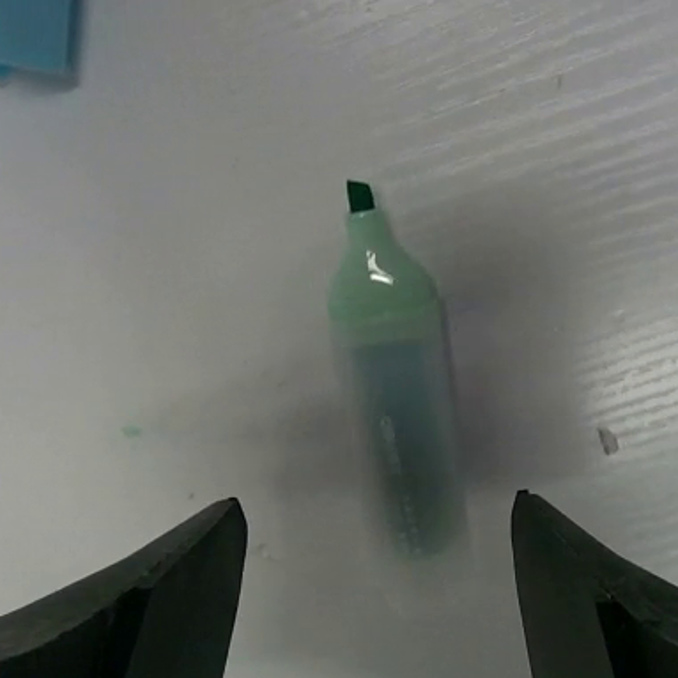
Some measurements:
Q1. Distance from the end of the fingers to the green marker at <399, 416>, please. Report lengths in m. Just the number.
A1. 0.026

